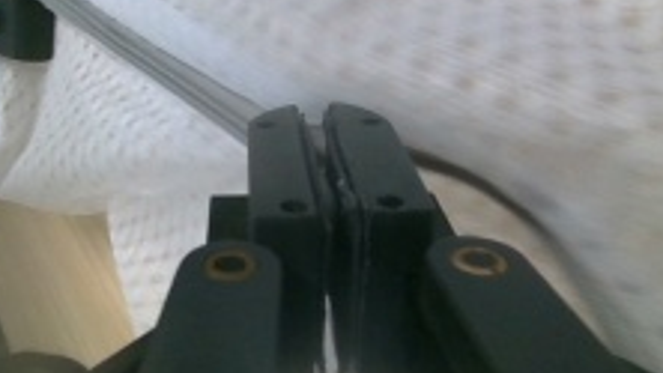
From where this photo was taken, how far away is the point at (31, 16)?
Its depth is about 6.8 inches.

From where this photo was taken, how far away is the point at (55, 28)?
Its depth is about 7.1 inches.

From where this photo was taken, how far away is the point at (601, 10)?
Its depth is about 4.7 inches.

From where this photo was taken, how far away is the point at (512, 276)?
Its depth is about 2.7 inches.

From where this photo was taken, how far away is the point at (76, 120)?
Its depth is about 6.9 inches.

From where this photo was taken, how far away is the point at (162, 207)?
Its depth is about 7.1 inches.

